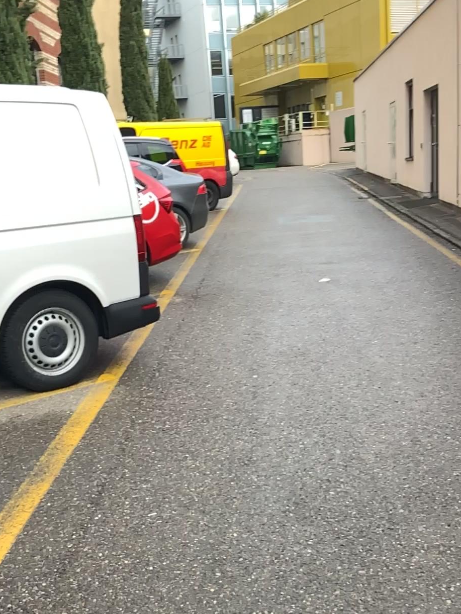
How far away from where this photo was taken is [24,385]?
498 cm

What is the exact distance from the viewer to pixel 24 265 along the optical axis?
16.3 ft

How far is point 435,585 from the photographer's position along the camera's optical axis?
2.71 metres

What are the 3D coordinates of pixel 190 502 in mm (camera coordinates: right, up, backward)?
(-176, -857, -3458)

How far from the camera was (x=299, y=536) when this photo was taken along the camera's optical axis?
3113 millimetres

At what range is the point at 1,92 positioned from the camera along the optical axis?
4.98m

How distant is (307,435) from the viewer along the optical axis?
4195 mm

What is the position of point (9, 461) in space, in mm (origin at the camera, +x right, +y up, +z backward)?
(-1112, -778, -4005)

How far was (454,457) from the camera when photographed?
12.5ft

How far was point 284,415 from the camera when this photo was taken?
4495mm

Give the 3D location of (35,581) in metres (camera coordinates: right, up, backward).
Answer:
(-0.70, -0.99, -2.84)

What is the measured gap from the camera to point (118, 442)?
4.21 metres
